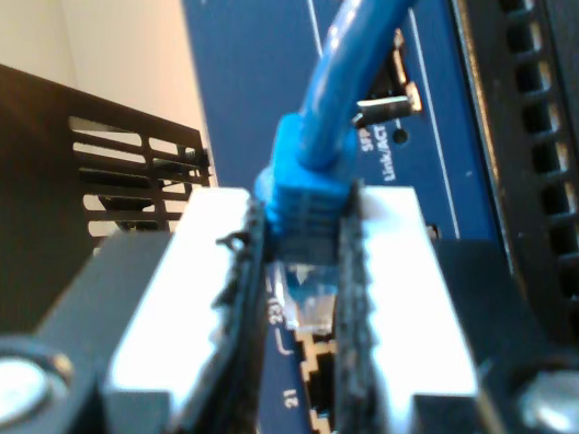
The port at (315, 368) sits 10.9 cm from the camera.
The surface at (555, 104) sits 9.0 cm from the camera.
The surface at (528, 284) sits 9.0 cm from the camera.
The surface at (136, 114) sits 45.3 cm from the camera.
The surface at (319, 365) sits 10.9 cm from the camera.
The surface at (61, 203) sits 34.4 cm from the camera.
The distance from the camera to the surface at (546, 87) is 9.0 cm.
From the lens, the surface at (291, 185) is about 8.8 cm away.
